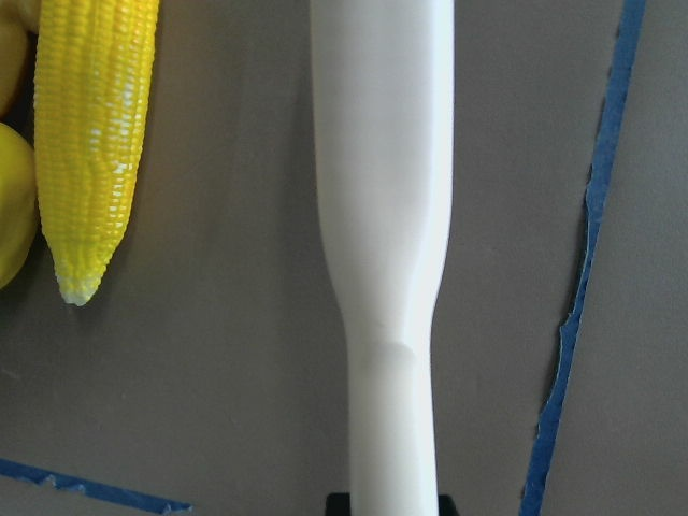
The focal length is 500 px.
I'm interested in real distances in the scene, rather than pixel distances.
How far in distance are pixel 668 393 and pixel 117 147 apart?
298 mm

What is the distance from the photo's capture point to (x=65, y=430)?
0.291 meters

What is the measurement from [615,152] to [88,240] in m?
0.262

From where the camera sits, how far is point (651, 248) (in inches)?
9.57

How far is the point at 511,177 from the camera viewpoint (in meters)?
0.249

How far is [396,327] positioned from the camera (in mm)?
121

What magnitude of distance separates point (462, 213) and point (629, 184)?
81mm

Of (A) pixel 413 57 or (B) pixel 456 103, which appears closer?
(A) pixel 413 57

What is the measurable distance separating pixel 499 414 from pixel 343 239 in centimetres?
17.7

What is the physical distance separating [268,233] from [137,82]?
0.320ft

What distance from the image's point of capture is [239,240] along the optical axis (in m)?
0.269

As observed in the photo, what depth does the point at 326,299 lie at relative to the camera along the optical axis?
265 millimetres

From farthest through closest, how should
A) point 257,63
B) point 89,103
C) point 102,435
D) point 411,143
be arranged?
point 102,435, point 257,63, point 89,103, point 411,143

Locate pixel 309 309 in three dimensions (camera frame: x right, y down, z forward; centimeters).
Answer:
(-1.9, 2.8, 26.7)

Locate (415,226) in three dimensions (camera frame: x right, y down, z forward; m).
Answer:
(0.017, -0.007, 0.123)

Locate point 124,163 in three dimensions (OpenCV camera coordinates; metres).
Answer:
(-0.110, -0.046, 0.247)

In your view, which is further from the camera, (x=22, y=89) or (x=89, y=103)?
(x=22, y=89)

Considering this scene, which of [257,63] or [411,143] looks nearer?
[411,143]

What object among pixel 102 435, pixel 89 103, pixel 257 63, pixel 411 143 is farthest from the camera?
pixel 102 435

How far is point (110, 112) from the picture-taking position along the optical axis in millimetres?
236

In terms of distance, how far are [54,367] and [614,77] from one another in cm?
33.9

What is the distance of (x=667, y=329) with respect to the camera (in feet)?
0.803

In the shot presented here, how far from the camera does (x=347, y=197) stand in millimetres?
125
